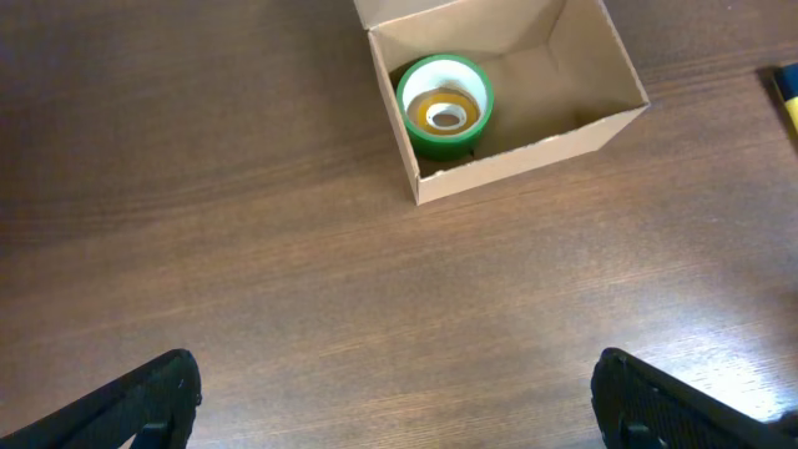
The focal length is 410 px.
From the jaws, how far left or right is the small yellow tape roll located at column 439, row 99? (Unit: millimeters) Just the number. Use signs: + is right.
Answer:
39
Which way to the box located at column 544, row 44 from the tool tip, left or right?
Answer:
right
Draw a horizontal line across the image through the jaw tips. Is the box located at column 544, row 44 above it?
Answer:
yes
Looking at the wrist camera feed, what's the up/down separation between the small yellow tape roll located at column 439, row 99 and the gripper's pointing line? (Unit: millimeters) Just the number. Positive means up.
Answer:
6
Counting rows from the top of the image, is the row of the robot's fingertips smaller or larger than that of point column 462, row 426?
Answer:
smaller
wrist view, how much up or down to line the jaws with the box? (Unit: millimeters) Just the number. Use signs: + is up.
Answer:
56
